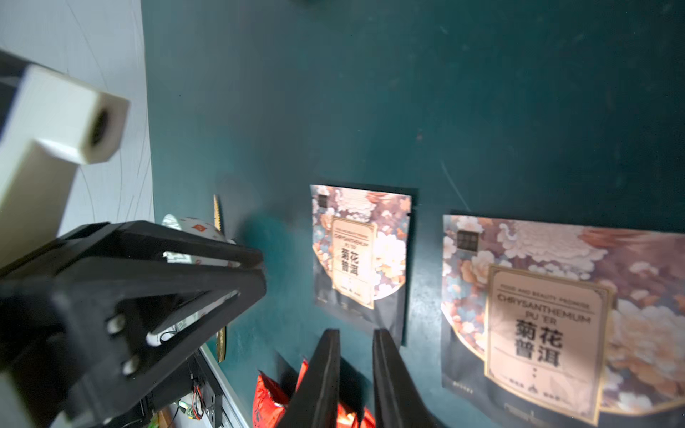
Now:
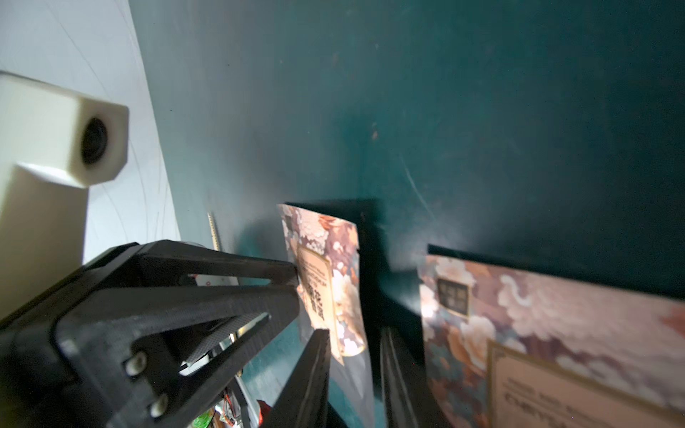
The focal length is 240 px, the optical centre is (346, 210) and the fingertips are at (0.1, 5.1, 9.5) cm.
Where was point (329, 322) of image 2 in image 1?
[364, 274]
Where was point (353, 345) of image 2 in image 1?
[388, 287]
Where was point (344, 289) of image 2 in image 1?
[386, 246]
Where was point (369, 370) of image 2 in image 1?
[401, 303]
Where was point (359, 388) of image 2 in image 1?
[387, 319]
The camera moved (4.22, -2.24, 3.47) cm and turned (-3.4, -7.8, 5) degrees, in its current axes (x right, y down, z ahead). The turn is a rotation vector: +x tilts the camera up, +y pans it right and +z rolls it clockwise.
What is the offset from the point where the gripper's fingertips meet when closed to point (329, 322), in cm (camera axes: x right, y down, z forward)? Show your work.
Same point in image 1: (364, 274)
Lens distortion: small
Without the rotation = (364, 274) rotated by (3.4, 7.8, -5) degrees = (402, 257)
Shift in x = 402 - 329 = 73 px
Pixels from centre = 402 - 346 = 56 px
Depth = (focal length · move right - pixels from centre · move ahead) / shift = (240 · 4.22 - 56 · 3.47) / 73 = (1012.8 - 194.32) / 73 = 818.48 / 73 = 11.2 cm
Right of the camera ≈ -0.8 cm
Down from the camera ≈ 4.9 cm
Offset = (right, down, depth) - fingertips = (-0.8, 4.9, 11.2) - (0.1, 5.1, 9.5) = (-0.9, -0.2, 1.7) cm
Between the fingers? no
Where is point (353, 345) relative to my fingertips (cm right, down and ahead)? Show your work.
Same point in image 1: (388, 287)
Lens distortion: small
Without the rotation = (388, 287) rotated by (3.4, 7.8, -5) degrees = (428, 269)
Shift in y = 269 - 345 = -76 px
Pixels from centre = 269 - 210 = 59 px
Depth = (focal length · move down - pixels from centre · move ahead) / shift = (240 · (-2.24) - 59 · 3.47) / (-76) = (-537.6 - 204.73) / (-76) = -742.33 / (-76) = 9.8 cm
Right of the camera ≈ 0.3 cm
Down from the camera ≈ 5.2 cm
Offset = (right, down, depth) - fingertips = (0.3, 5.2, 9.8) - (0.1, 5.1, 9.5) = (0.2, 0.1, 0.3) cm
Between the fingers? yes
